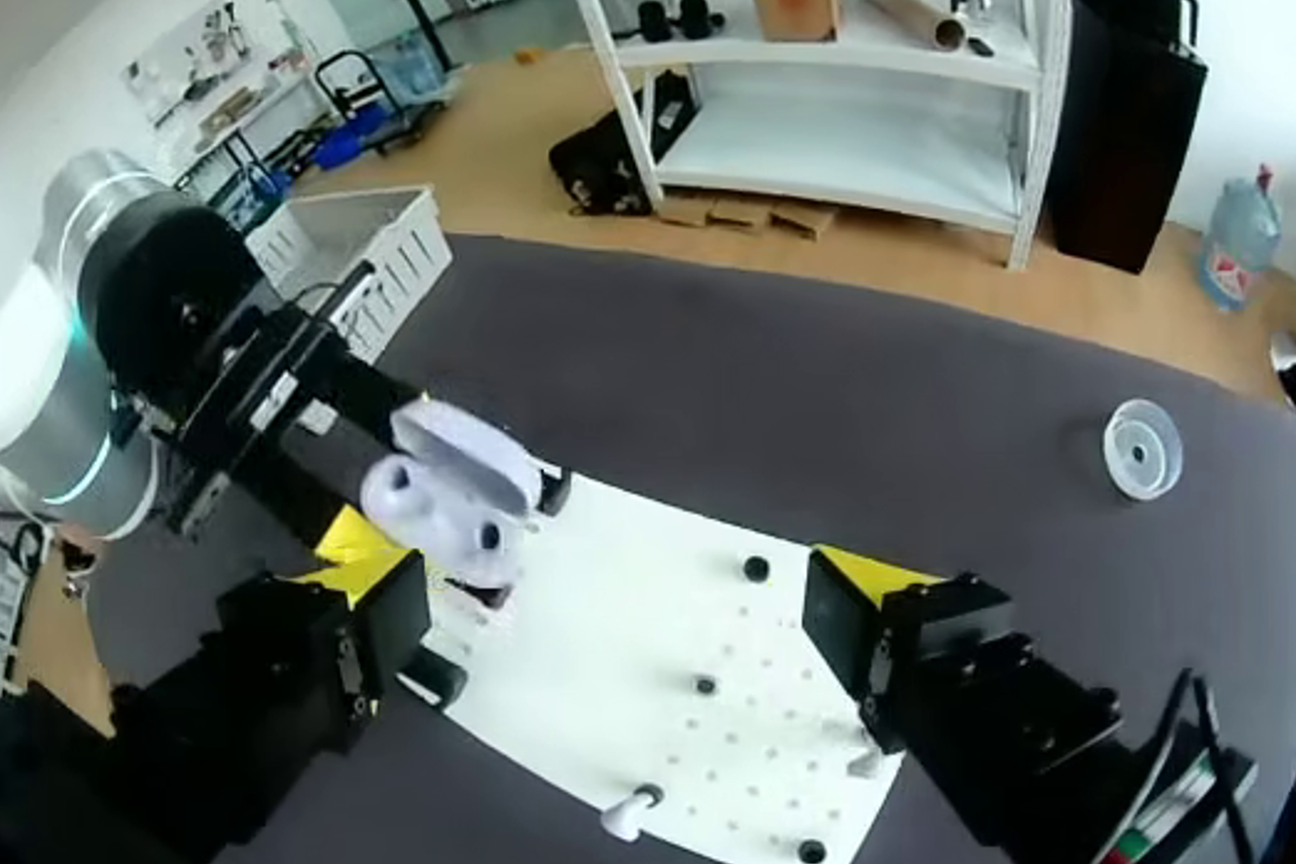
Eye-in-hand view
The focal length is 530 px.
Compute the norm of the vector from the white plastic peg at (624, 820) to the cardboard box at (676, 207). 1.616 m
